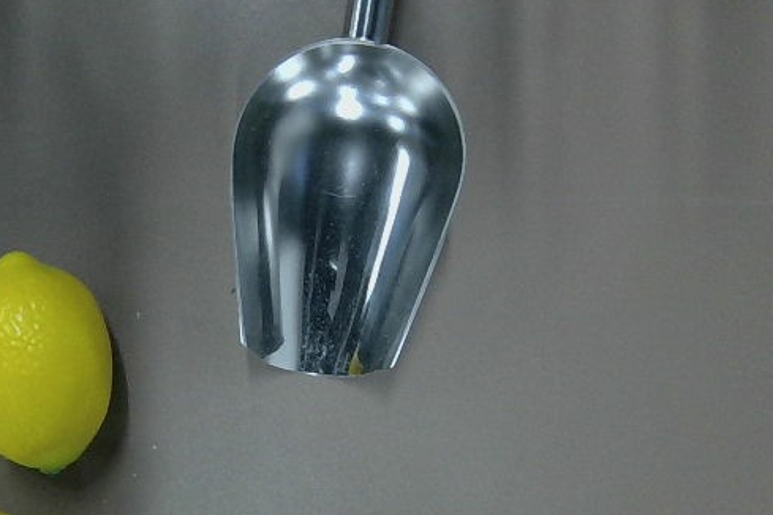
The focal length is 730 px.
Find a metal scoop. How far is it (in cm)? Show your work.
Location: (346, 217)
Endpoints: (347, 13), (347, 375)
Span in the image = 375 - 13 = 362 px
Actual span ≈ 15.6 cm
Distance from the camera = focal length · actual span / span in the image = 730 · 15.6 / 362 = 31.5 cm
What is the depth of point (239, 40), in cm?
33.6
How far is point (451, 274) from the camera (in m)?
0.346
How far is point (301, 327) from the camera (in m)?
0.329
